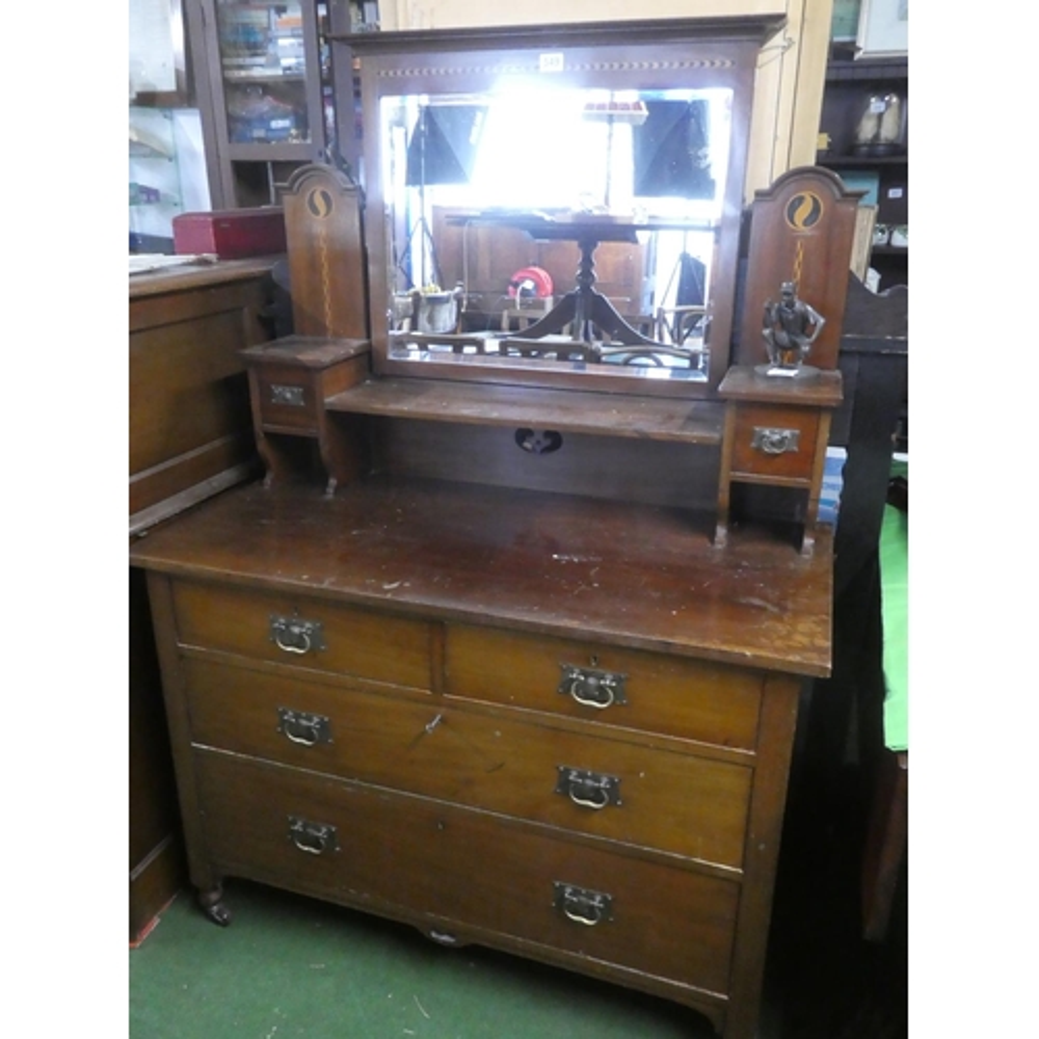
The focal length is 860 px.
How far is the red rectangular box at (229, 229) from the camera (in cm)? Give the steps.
Edges: (173, 238), (285, 230)
Real size ≈ 23.1 cm
Apparent size = √((285 − 173)² + (238 − 230)²) = 112 px
Distance = focal length × real size / apparent size = 860 × 23.1 / 112 = 177.4 cm
